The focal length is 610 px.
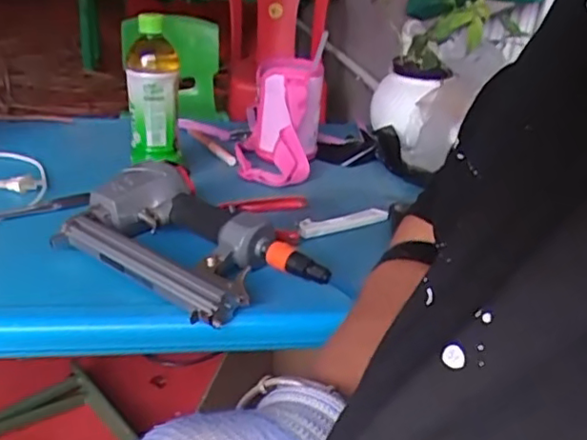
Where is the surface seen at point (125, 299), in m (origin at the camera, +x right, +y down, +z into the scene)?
(-0.151, 0.071, 0.552)

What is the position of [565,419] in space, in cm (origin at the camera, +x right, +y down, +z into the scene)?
(5.7, 4.2, 12.9)

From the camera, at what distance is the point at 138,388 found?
1.138m

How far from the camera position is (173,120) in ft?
2.518

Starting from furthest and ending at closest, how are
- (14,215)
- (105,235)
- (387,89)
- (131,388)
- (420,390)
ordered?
1. (131,388)
2. (387,89)
3. (14,215)
4. (105,235)
5. (420,390)

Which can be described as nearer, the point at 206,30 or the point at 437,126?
the point at 437,126

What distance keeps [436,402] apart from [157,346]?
1.379 ft

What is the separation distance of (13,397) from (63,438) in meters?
0.150

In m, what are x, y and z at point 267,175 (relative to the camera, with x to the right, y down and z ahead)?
(-0.035, -0.060, 0.829)

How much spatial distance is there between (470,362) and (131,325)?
0.427 meters

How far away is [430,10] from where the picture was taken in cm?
118.1

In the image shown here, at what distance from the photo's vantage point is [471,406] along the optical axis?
5.84 inches

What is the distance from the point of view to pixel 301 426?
22.9 centimetres

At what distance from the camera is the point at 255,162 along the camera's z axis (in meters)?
0.866

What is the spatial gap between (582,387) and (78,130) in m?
0.980

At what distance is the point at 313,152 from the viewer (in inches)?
35.72

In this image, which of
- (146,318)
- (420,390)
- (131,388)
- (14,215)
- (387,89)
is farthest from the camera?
(131,388)

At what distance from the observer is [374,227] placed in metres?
0.727

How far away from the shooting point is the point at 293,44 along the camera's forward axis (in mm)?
2408

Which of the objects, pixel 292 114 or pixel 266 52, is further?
pixel 266 52

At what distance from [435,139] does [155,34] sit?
0.386m

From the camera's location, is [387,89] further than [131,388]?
No

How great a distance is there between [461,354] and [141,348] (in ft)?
1.410
